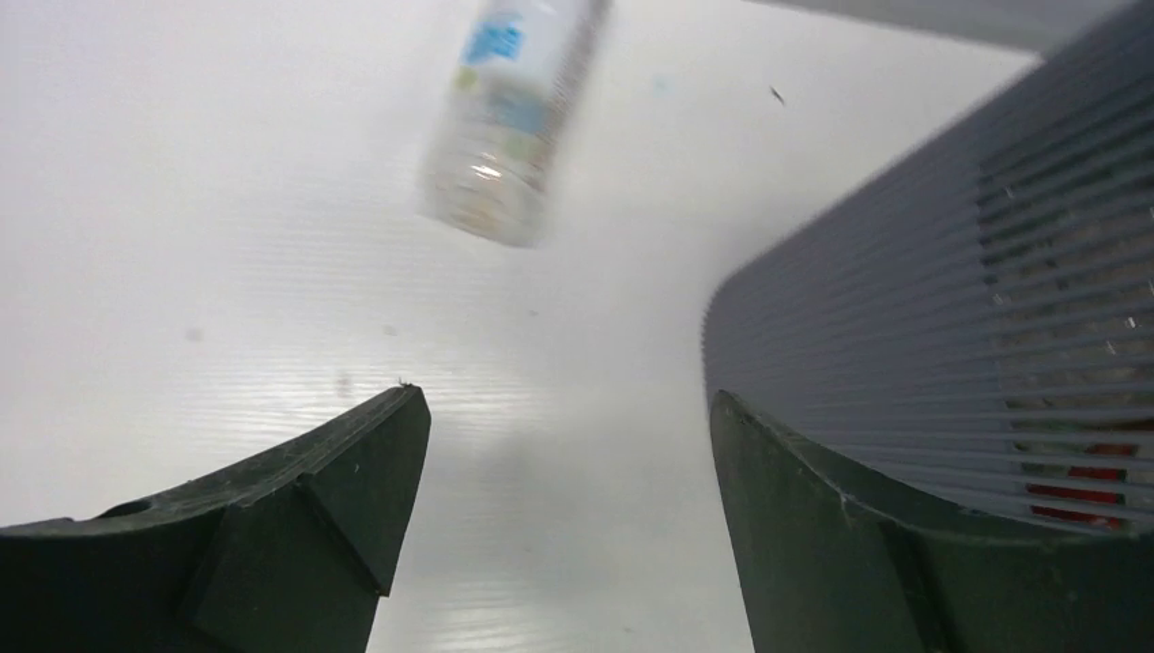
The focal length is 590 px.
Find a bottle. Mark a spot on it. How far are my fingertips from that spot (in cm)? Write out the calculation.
Where the fingertips would meet: pixel (566, 398), depth ≈ 14.9 cm
Bottle: pixel (535, 34), depth ≈ 28.6 cm
Ahead = object depth - fingertip depth = 28.6 - 14.9 = 13.7 cm
Right of the fingertips ≈ -1.9 cm
Down from the fingertips ≈ -16.2 cm
Distance = sqrt(ahead^2 + right^2 + down^2) = sqrt(13.7^2 + (-1.9)^2 + (-16.2)^2) = 21.3 cm
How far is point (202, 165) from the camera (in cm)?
29.8
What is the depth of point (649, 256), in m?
0.351
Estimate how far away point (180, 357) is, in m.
0.282
